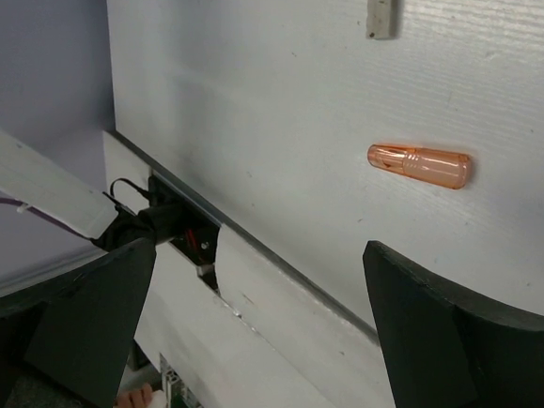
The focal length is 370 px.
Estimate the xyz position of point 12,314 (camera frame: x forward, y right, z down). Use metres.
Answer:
(0.074, -0.052, 0.022)

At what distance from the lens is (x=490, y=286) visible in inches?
11.43

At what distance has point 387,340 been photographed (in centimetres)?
12.0

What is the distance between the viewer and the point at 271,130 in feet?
1.374

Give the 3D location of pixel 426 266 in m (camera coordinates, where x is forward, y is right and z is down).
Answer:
(0.326, 0.137, 0.056)

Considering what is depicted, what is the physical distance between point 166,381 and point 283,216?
0.662m

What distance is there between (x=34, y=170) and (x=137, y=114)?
0.254 m

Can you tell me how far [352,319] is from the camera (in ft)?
1.332

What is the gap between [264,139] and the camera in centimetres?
43.0

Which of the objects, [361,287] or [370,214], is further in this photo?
[361,287]

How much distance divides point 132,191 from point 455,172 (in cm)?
62.4

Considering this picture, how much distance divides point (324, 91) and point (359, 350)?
0.279 meters

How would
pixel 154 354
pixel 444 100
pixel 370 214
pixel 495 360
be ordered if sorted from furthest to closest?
1. pixel 154 354
2. pixel 370 214
3. pixel 444 100
4. pixel 495 360

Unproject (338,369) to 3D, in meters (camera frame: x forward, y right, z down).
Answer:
(0.443, 0.080, 0.199)

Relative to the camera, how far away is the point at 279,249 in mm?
467

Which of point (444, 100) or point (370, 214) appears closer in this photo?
point (444, 100)

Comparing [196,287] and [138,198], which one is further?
[138,198]

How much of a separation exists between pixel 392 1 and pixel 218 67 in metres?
0.238

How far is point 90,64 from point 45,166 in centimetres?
33.4

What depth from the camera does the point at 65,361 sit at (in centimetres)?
8.8

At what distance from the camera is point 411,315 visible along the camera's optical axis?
0.328 feet

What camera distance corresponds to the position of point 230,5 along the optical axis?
0.408 m

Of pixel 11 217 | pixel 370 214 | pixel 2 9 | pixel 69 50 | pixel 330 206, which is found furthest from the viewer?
pixel 11 217
